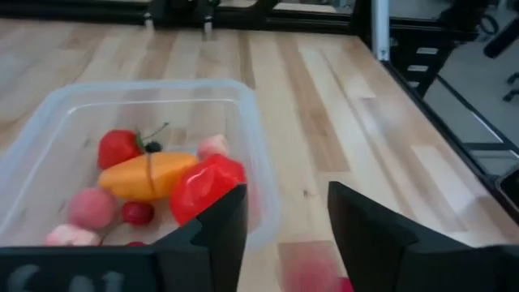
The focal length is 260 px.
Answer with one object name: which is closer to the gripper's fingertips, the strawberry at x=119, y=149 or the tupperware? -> strawberry
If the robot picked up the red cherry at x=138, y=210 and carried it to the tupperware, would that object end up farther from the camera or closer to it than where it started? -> farther
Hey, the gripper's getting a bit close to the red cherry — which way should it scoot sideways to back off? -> right
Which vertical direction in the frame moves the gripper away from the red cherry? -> up
